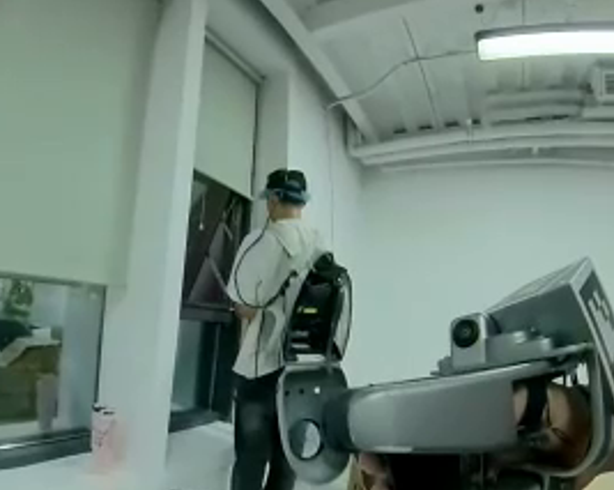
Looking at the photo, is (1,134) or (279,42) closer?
(1,134)

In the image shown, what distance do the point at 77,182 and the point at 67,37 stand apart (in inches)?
21.96

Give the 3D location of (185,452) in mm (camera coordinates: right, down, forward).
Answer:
(-482, 898, 1272)

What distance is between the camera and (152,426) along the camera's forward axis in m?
1.01

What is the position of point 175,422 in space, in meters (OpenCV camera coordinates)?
(-0.624, 0.899, 1.527)

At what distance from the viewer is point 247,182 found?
2.03 meters

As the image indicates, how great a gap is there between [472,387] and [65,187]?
1203 mm

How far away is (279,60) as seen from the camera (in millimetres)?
2130

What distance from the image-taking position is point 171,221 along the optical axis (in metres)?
1.18

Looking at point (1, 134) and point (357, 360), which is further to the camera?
point (357, 360)

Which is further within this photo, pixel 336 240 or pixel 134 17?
pixel 336 240

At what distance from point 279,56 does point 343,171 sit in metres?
1.11

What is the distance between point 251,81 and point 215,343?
5.358 ft

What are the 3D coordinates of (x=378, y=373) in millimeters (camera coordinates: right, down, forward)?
(660, 1080, 3015)

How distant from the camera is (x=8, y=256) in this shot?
0.76 m

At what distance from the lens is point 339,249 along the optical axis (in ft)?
9.06

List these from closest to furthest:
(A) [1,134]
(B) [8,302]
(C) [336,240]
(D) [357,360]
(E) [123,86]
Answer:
(A) [1,134], (B) [8,302], (E) [123,86], (C) [336,240], (D) [357,360]

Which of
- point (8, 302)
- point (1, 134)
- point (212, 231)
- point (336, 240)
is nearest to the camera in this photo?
point (1, 134)

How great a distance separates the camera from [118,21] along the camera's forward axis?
1.23 metres

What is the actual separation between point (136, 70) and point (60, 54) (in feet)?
1.16

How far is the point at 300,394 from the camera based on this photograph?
1.27 m

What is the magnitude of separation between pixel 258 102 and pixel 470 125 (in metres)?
1.66

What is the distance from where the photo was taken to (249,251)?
4.490ft
